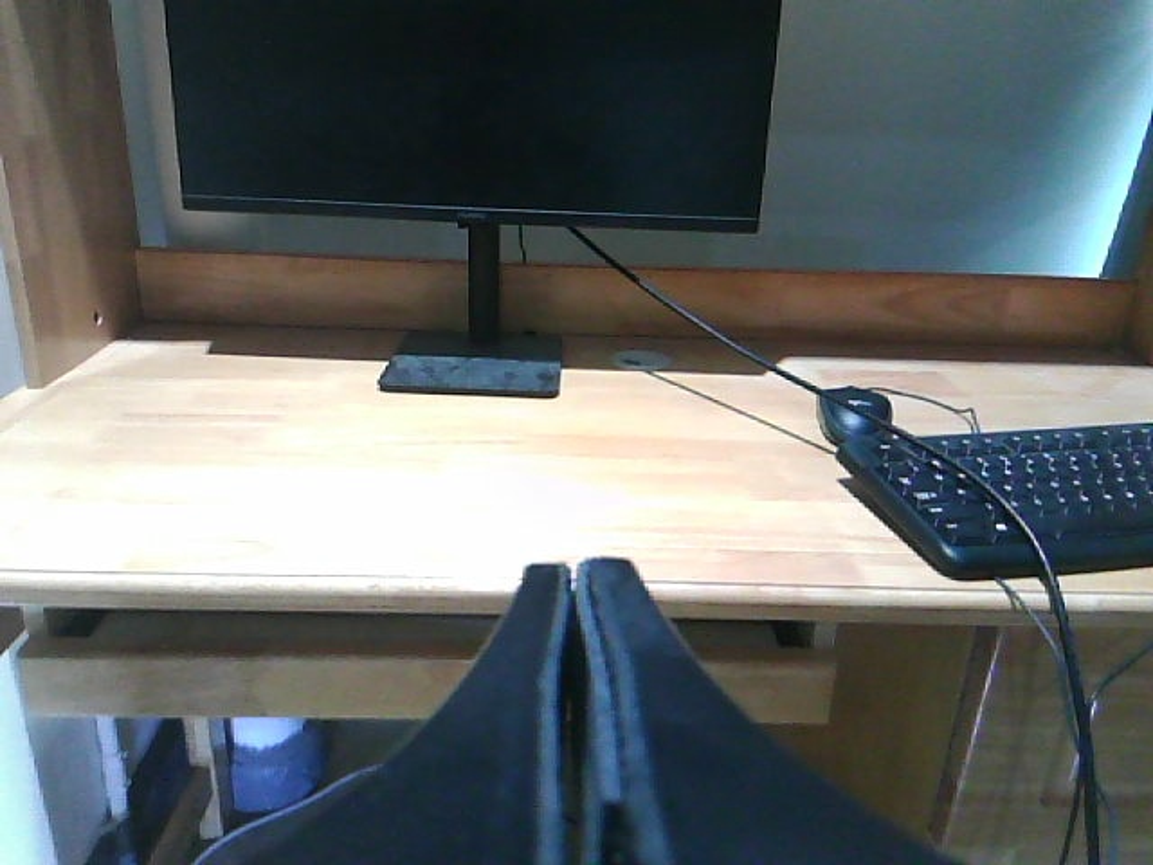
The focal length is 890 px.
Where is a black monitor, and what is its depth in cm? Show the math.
Position in the image: (472, 109)
Edges: (182, 199), (761, 199)
Size in the image = 761 - 182 = 579 px
Physical size ≈ 53.7 cm
Distance from the camera = focal length · physical size / size in the image = 890 · 53.7 / 579 = 82.5 cm
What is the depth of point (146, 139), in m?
0.999
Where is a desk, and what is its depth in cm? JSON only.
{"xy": [363, 489], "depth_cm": 66.2}
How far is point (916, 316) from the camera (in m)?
1.065
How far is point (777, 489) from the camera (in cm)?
69.3
